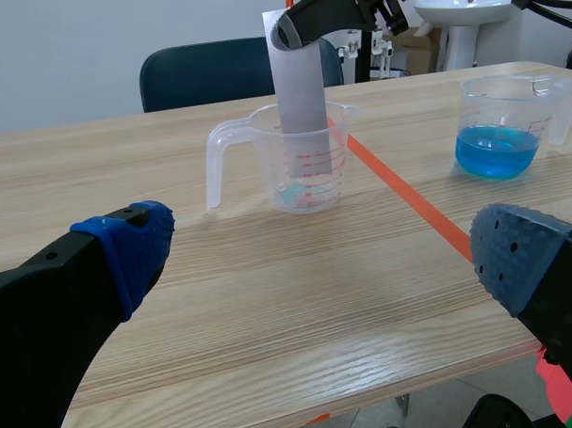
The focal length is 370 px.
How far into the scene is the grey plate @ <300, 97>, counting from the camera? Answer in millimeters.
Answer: 322 millimeters.
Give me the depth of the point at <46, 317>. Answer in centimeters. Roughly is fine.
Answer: 7 centimeters.
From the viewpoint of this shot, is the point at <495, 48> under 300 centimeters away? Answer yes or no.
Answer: Yes.
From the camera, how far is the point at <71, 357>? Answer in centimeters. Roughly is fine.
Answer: 7 centimeters.
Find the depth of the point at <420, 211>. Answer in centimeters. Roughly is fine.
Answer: 35 centimeters.
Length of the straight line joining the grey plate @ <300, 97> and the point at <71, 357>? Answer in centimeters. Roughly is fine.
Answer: 29 centimeters.
